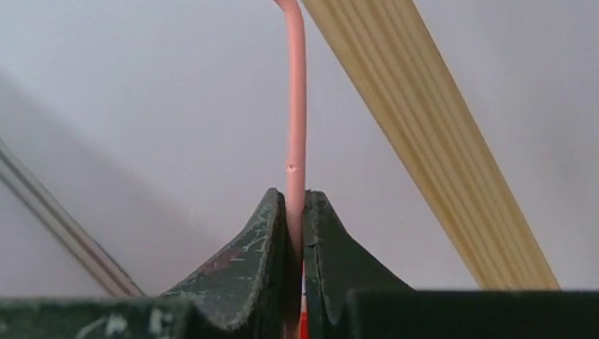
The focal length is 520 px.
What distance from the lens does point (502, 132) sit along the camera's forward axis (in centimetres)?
46.2

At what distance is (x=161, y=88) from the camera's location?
59.0 cm

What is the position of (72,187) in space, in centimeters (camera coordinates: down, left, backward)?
(2.6, 34.4, -79.9)

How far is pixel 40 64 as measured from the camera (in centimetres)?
63.9

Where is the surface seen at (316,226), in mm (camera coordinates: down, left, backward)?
(12, -4, -112)

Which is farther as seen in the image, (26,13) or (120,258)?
(120,258)

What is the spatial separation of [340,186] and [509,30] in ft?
0.834

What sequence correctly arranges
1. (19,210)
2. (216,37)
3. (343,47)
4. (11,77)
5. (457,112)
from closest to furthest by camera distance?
1. (343,47)
2. (457,112)
3. (216,37)
4. (11,77)
5. (19,210)

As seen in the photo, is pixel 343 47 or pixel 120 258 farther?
pixel 120 258

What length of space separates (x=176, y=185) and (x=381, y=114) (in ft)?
1.552

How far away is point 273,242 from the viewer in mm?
105

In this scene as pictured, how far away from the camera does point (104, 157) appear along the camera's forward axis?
0.718 meters

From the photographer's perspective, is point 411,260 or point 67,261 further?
point 67,261

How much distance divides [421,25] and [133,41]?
386mm

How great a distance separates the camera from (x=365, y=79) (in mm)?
265

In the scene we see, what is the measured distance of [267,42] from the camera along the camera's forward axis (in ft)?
1.628

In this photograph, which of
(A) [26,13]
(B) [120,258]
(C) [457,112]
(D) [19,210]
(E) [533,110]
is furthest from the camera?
(B) [120,258]

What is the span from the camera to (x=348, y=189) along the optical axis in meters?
0.582

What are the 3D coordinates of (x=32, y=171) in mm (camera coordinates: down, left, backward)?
(2, 412, -812)

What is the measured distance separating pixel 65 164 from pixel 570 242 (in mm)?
668

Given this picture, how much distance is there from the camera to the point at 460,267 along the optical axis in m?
0.593

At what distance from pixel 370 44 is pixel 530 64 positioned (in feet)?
0.719

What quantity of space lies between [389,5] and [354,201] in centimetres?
35.8
